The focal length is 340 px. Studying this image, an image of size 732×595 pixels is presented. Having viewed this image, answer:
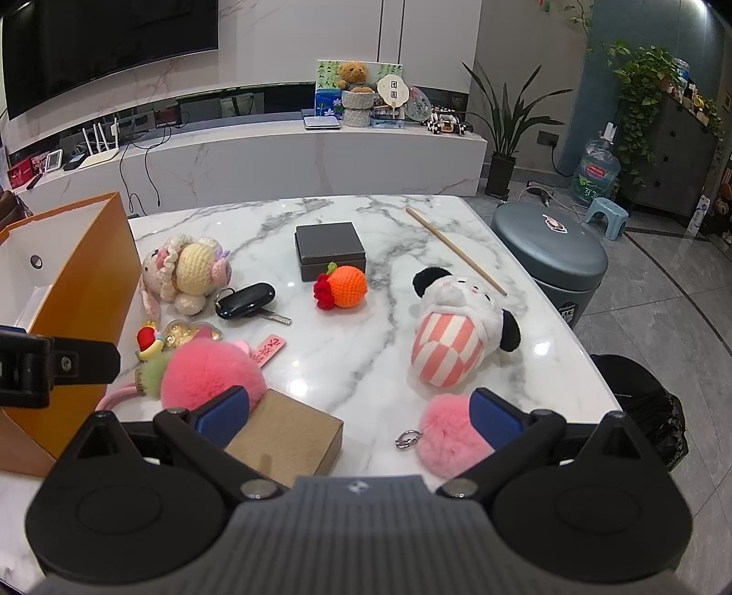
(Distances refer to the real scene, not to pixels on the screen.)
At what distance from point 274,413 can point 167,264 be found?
18.3 cm

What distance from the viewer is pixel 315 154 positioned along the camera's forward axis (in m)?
1.322

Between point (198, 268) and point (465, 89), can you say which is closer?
point (198, 268)

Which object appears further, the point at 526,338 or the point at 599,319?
the point at 599,319

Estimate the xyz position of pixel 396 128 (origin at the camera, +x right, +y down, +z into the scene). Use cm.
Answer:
(16.2, -79.3, 136.8)

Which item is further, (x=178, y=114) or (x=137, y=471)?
(x=178, y=114)

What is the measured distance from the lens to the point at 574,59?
1.307m

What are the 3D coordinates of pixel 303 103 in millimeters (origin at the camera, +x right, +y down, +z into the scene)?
(-272, -987, 1433)

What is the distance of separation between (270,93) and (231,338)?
1.492 m

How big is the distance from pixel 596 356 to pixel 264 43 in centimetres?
161.8

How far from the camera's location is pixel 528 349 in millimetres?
336

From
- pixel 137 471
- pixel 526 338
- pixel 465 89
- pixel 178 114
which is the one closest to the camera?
pixel 137 471

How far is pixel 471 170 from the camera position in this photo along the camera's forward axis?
1505 millimetres

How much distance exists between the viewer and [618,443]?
66mm

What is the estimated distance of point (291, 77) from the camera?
1274 millimetres

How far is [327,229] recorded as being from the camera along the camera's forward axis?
1.362ft

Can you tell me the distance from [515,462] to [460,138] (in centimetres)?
160.1

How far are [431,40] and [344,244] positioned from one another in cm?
150.9

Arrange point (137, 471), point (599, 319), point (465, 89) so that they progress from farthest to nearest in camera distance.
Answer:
point (465, 89), point (599, 319), point (137, 471)

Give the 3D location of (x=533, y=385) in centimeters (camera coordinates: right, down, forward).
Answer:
(17.1, 7.6, 30.1)

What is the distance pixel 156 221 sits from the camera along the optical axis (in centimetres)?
48.9

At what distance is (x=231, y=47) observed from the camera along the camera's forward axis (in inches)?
43.47

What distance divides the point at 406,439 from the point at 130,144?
1.687 metres
